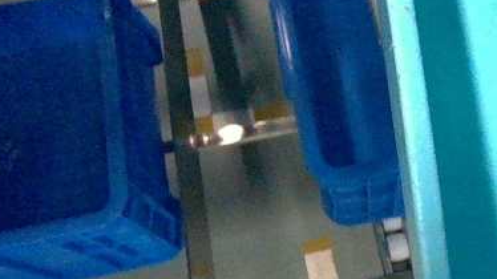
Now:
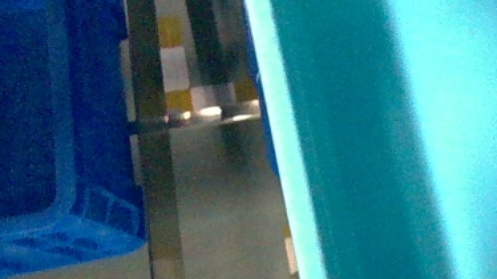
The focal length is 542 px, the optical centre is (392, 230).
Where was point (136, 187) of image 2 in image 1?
[173, 199]
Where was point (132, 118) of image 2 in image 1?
[167, 138]
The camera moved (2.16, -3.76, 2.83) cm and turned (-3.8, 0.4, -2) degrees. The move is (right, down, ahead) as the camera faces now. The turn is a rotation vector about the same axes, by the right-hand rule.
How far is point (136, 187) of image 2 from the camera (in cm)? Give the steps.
Same point in image 1: (173, 199)
Lens distortion: small
With the camera's turn undone = (173, 199) rotated by (3.8, -0.4, 2) degrees = (169, 155)
Parallax in x = 169 - 136 = 33 px
Pixels from centre = 169 - 392 = -223 px
Depth = (focal length * move right - pixels from centre * move ahead) / parallax = (542 * 2.16 - (-223) * 2.83) / 33 = (1170.72 - (-631.09)) / 33 = 1801.81 / 33 = 54.6 cm
